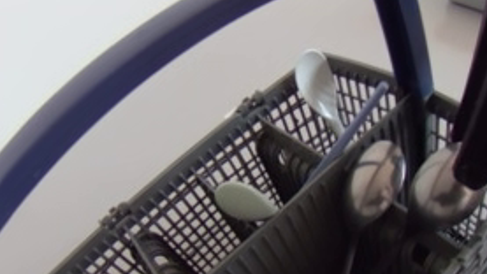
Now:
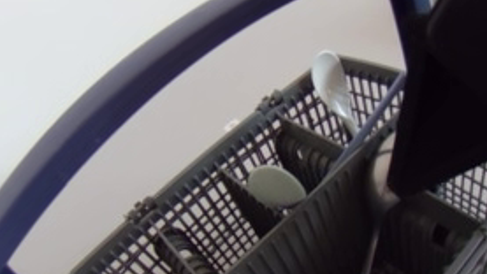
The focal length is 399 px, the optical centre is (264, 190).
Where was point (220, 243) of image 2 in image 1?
[200, 246]
